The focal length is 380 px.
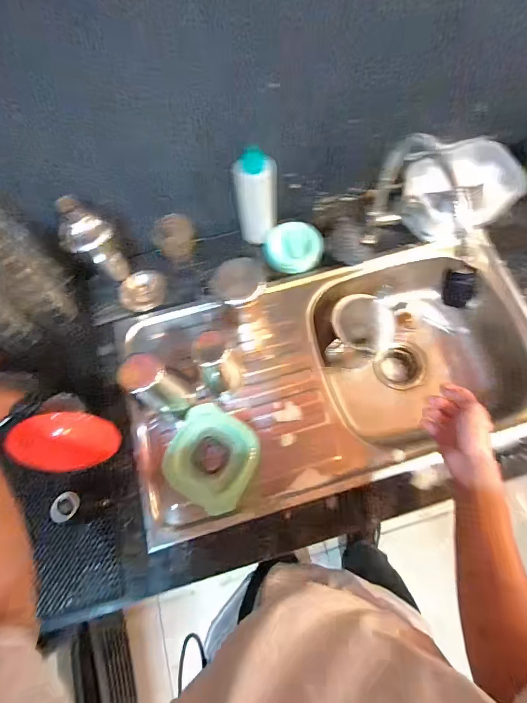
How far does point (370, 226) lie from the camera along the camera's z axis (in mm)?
738

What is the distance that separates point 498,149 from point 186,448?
803mm

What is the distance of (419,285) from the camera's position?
904 mm

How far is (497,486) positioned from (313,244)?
506mm

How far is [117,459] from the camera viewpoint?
0.638 m

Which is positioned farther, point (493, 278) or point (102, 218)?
point (493, 278)

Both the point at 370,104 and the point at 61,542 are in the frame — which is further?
the point at 370,104

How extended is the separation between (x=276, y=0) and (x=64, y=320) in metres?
0.661

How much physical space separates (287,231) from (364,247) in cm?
16.0

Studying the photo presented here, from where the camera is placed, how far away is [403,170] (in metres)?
0.727

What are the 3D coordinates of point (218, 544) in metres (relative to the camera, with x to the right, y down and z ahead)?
(-0.071, 0.309, 0.615)

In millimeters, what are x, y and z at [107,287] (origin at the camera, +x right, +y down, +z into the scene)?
(-302, -124, 742)

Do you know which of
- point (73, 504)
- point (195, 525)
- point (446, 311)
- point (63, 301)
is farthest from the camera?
point (446, 311)

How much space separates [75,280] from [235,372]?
1.135 feet

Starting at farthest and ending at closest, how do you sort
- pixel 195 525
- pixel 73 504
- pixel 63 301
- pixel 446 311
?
pixel 446 311 → pixel 63 301 → pixel 195 525 → pixel 73 504

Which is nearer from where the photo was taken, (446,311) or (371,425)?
(371,425)

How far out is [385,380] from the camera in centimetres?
79.4

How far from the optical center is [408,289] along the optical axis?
0.918 meters

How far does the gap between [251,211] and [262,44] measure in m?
0.297

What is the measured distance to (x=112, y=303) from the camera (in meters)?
0.743

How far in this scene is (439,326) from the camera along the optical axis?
851 mm

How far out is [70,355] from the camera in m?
0.723

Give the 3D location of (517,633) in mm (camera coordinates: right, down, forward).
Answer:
(264, 293, 393)
